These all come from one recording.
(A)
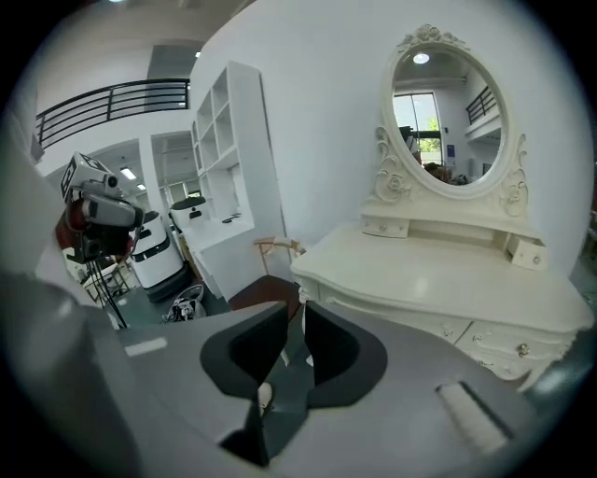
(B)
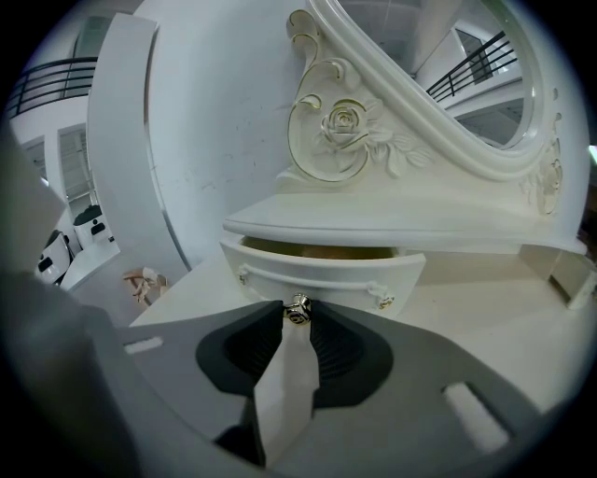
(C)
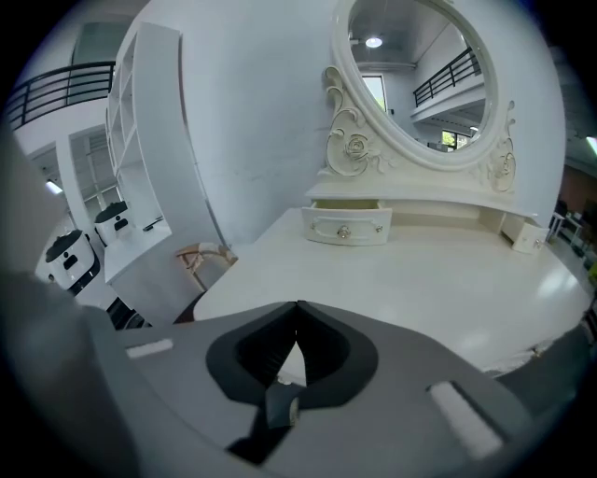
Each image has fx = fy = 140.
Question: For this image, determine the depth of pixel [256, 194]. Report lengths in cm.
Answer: Approximately 58.5 centimeters

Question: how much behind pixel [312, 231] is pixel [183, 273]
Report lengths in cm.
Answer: Approximately 27.8 centimeters

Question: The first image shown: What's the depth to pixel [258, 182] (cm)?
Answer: Approximately 88.5 centimeters

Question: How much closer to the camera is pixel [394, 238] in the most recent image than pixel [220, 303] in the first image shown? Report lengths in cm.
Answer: 101.7 centimeters

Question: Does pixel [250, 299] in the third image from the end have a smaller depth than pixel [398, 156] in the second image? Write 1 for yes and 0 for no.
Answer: 0

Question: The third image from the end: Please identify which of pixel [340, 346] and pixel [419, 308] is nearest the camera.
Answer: Pixel [340, 346]

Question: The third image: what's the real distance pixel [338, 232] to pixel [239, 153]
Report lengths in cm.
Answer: Approximately 52.6 centimeters

